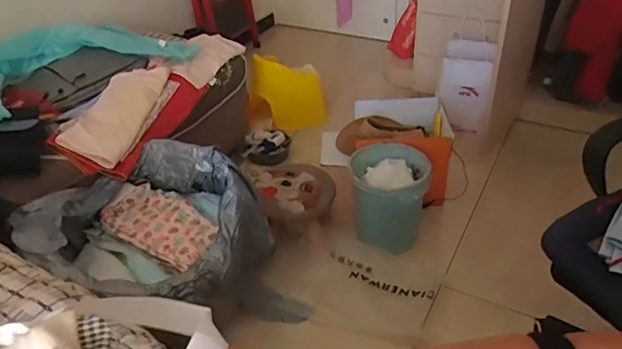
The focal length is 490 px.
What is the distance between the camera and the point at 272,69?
6.664ft

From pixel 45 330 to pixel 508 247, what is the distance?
5.574 ft

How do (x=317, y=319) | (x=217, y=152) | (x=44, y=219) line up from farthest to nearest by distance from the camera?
(x=317, y=319), (x=217, y=152), (x=44, y=219)

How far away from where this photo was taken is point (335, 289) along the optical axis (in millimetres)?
1427

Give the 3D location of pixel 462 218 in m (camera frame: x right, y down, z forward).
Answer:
(0.524, 0.152, 1.685)

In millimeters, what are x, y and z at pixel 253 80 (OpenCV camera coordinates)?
(-246, -401, 2094)

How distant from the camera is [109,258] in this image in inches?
51.46

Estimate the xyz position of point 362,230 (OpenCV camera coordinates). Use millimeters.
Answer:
(158, 171, 1501)

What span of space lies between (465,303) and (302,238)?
0.51 meters

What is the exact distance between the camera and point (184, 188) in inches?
54.27

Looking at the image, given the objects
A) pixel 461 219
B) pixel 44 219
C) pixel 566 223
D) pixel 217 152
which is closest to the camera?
pixel 566 223

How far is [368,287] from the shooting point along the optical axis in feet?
4.70

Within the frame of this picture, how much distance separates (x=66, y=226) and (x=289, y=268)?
0.60m

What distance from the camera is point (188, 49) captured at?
1.68 meters

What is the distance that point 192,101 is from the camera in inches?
63.39

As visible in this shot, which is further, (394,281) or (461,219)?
(461,219)

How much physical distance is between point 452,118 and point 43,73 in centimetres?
152.2

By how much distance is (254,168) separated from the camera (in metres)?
1.92

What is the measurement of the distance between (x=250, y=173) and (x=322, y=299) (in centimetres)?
68.0

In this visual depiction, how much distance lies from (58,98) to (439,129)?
125.9 centimetres

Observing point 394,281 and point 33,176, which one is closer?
point 33,176

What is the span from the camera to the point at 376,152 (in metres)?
1.53

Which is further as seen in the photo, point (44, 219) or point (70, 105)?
point (70, 105)
